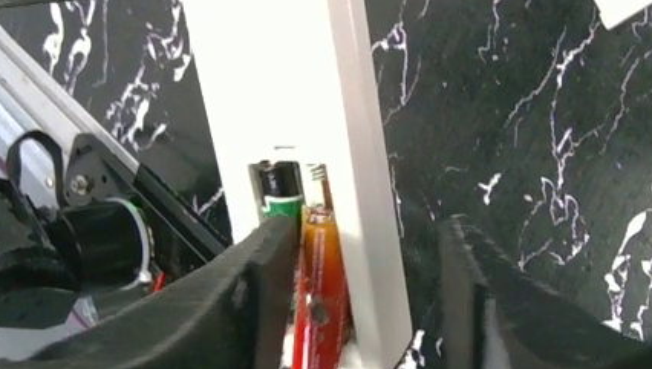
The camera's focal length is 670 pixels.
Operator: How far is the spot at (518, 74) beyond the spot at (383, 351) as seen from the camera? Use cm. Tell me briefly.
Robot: About 13.6 cm.
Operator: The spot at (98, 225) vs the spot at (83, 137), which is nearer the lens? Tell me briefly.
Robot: The spot at (98, 225), it seems.
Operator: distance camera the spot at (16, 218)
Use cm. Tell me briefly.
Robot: Roughly 40.7 cm from the viewpoint.
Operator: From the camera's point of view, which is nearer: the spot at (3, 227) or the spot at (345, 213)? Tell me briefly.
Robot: Closer: the spot at (345, 213)
